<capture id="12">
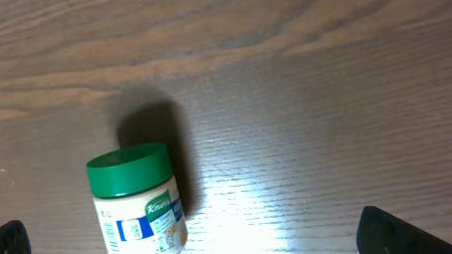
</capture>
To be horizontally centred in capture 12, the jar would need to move right.
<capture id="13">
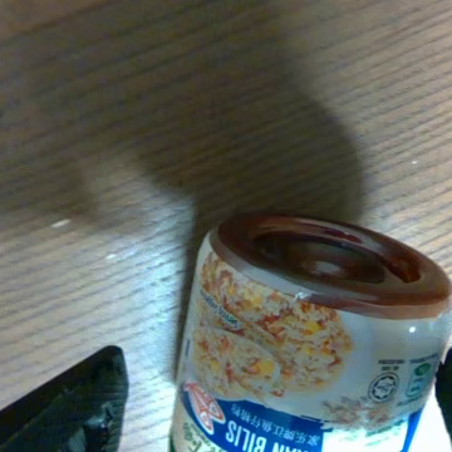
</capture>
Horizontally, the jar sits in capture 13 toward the right.
